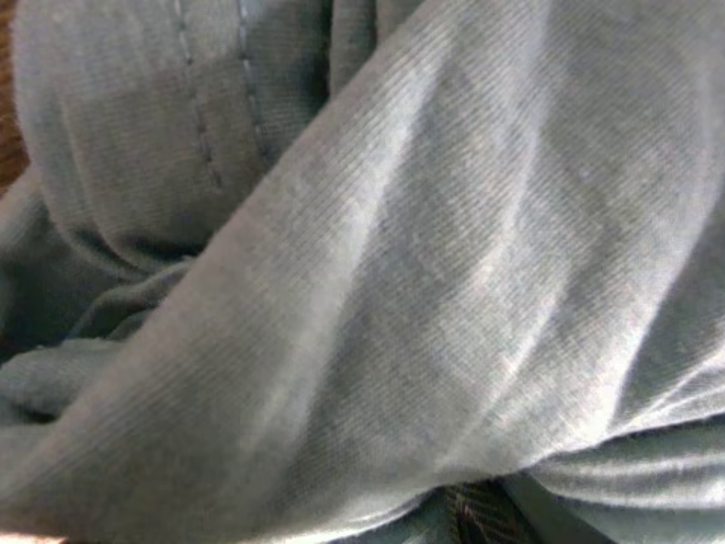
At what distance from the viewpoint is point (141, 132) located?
0.062m

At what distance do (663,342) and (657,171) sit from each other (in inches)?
0.96

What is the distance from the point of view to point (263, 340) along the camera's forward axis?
5.3cm

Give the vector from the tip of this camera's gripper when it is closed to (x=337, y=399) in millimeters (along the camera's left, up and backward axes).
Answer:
(-3, 18, 35)

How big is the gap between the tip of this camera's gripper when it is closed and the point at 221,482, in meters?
0.039

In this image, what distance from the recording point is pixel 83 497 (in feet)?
0.173

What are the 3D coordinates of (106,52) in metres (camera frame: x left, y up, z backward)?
(0.032, 0.028, -0.060)

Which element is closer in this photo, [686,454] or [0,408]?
[0,408]

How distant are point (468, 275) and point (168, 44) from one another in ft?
0.153

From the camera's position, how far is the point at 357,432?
0.061 metres

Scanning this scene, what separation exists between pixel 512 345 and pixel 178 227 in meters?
0.047

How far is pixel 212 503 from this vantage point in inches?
2.34

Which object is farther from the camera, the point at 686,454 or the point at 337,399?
the point at 686,454

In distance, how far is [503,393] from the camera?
63mm

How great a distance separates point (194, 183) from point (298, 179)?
21 mm

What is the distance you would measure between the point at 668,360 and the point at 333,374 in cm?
4.8

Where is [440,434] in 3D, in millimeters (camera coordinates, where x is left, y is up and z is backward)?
(-10, -21, -62)

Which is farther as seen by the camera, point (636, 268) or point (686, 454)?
point (686, 454)

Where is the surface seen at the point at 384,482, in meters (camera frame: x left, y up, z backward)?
(-0.003, -0.028, -0.065)

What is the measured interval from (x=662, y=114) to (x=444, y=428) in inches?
1.86

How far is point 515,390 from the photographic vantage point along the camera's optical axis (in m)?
0.064

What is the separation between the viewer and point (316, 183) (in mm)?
52

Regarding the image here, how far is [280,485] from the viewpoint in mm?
62

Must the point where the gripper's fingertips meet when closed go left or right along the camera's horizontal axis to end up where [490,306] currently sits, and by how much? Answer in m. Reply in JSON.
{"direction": "right", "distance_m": 0.021}
